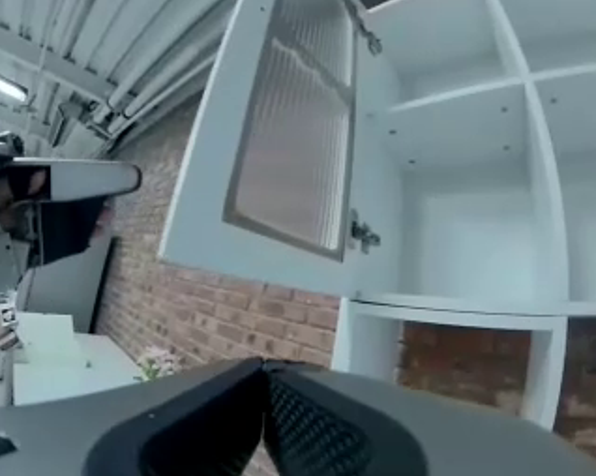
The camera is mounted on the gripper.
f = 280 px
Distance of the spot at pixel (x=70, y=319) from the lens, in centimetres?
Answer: The spot at pixel (x=70, y=319) sits about 118.1 cm away.
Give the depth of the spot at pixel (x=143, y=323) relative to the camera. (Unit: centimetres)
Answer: About 137.7 cm from the camera.
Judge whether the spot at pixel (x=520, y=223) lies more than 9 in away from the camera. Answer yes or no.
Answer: Yes
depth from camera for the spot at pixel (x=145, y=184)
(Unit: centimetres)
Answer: Somewhere near 186.8 cm.
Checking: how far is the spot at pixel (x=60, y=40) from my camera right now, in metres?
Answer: 1.576 m, roughly.
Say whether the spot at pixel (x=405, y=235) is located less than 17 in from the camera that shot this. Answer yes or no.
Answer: No
